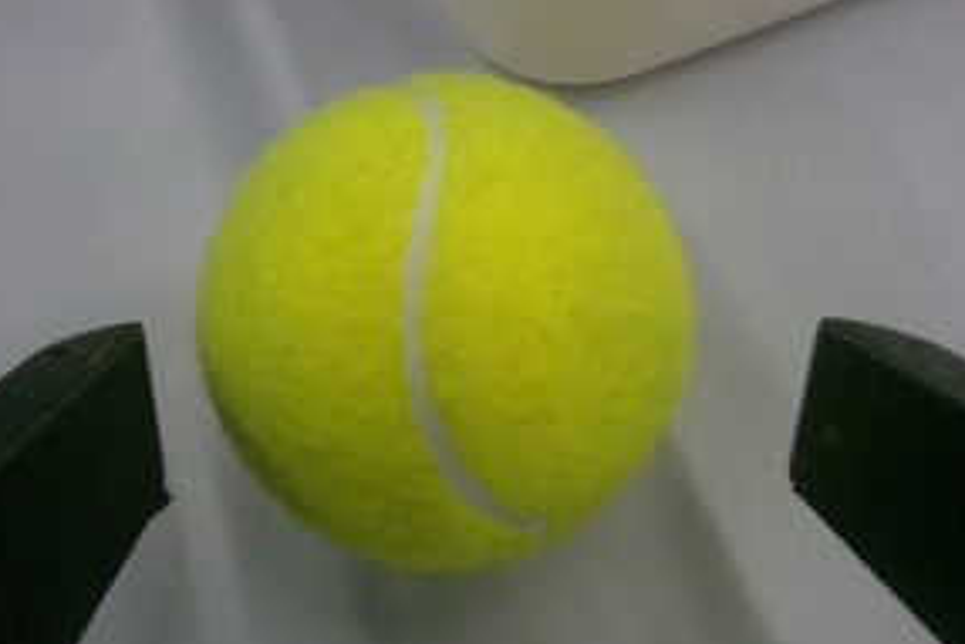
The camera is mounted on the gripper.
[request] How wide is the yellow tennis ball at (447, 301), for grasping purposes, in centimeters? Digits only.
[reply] 6.0
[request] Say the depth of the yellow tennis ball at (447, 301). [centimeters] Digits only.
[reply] 7.7
